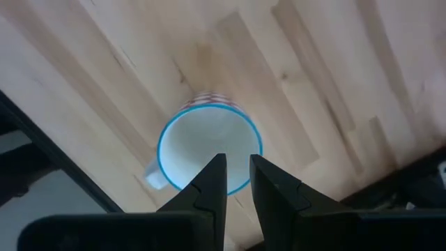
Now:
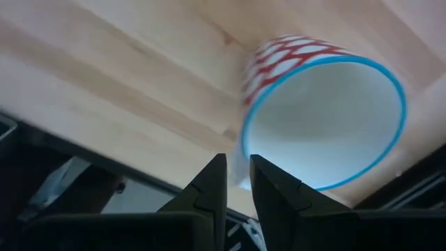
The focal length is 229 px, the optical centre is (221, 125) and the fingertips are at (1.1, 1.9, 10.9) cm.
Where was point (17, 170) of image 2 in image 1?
out of view
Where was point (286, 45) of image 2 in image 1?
[211, 98]
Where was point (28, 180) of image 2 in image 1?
out of view
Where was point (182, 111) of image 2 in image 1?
[129, 118]
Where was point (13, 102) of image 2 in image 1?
out of view
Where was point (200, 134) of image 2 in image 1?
[135, 142]
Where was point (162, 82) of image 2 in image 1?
[123, 90]
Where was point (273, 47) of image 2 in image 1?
[204, 96]
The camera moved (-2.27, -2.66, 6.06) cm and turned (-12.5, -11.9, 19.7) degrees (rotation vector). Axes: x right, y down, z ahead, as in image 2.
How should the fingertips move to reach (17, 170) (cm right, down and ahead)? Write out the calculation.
In image 1: out of view, so can't triangulate
Estimated depth ≈ 23.4 cm
Right of the camera ≈ -21.2 cm
Down from the camera ≈ 4.7 cm
From the fingertips = (right, down, depth) - fingertips = (-21.2, 4.7, 23.4) - (1.1, 1.9, 10.9) = (-22.3, 2.8, 12.5) cm
Would closing now pinch that exact spot? no
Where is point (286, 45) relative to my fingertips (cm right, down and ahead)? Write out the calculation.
In image 1: (211, 98)
Lens distortion: small
With the camera's turn undone = (211, 98) rotated by (12.5, 11.9, -19.7) degrees = (241, 42)
Parallax in x = 241 - 286 = -45 px
Pixels from centre = 241 - 221 = 20 px
Depth = (focal length * move right - pixels from centre * move ahead) / parallax = (229 * (-2.27) - 20 * 6.06) / (-45) = (-519.83 - 121.2) / (-45) = -641.03 / (-45) = 14.2 cm
Right of the camera = (x - centre x) * depth / focal length = (286 - 221) * 14.2 / 229 = 4.0 cm
Down from the camera = (y - centre y) * depth / focal length = (45 - 125) * 14.2 / 229 = -5.0 cm
From the fingertips = (right, down, depth) - fingertips = (4.0, -5.0, 14.2) - (1.1, 1.9, 10.9) = (2.9, -6.9, 3.3) cm
Would closing now pinch that exact spot? no
